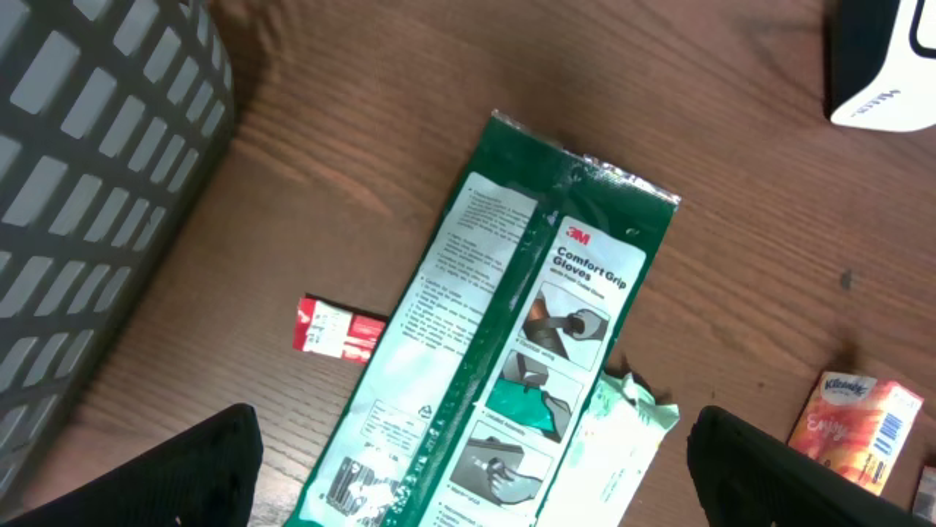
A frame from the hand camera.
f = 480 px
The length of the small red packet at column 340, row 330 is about 5.2 centimeters.
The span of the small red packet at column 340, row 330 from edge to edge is 3.2 centimeters.
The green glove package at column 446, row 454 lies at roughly 28.3 centimeters from the camera.
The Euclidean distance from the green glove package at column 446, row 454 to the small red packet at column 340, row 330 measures 10.2 centimeters.
